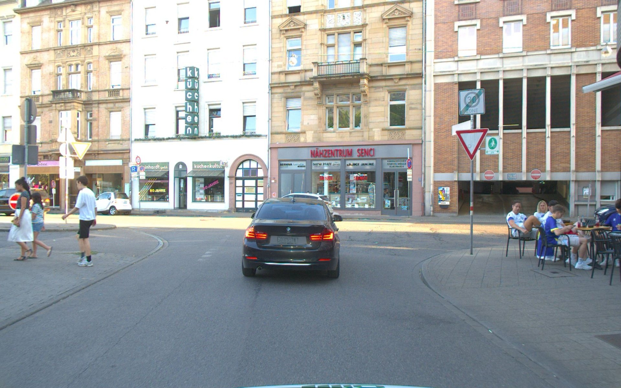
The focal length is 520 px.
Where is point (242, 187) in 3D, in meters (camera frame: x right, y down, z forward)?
(-5.30, -0.27, 37.60)

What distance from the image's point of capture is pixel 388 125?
34.0 metres

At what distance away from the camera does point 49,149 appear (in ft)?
141

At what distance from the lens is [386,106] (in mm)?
33918

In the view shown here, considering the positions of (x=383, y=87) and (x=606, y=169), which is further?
(x=383, y=87)

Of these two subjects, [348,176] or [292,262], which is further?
[348,176]

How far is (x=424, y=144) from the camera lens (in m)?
33.0

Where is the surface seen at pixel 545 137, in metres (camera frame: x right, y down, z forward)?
(13.57, -2.98, 30.86)

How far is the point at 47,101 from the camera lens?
4353 cm

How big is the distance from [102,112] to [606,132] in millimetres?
35645

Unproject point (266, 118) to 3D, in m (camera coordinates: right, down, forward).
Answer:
(-3.49, -4.88, 36.77)

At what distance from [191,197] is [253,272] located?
30.6 metres

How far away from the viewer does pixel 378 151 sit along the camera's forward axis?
111ft

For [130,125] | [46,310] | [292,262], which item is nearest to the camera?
[46,310]

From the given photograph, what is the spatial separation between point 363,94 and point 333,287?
2628cm

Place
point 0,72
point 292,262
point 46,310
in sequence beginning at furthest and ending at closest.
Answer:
point 0,72 → point 292,262 → point 46,310

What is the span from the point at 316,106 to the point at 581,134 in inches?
646

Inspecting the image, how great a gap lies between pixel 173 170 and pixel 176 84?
610 centimetres

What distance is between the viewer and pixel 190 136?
123 feet

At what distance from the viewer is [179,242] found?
55.4ft

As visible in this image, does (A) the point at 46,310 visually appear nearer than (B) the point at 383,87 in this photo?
Yes

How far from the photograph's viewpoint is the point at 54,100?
41852mm

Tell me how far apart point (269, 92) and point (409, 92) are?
9785mm
